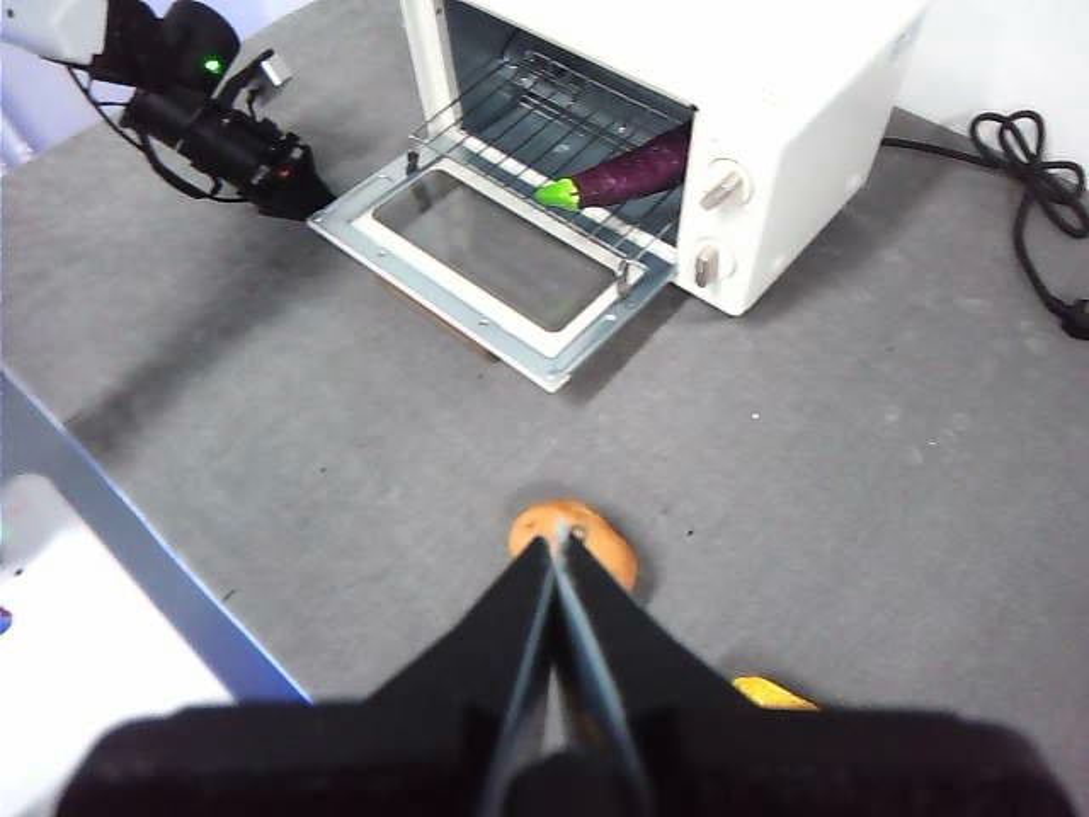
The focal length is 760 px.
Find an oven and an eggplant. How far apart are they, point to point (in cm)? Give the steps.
Oven: at (815, 85), depth ≈ 50.1 cm
Eggplant: at (632, 172), depth ≈ 59.9 cm
Difference across the image ≈ 11.3 cm
Depth difference = 59.9 − 50.1 = 9.8 cm
Distance = √(difference across the image² + depth difference²) = √(11.3² + 9.8²) = 15.0 cm
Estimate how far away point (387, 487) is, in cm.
58.2
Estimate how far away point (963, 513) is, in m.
0.560
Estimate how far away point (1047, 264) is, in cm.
68.4
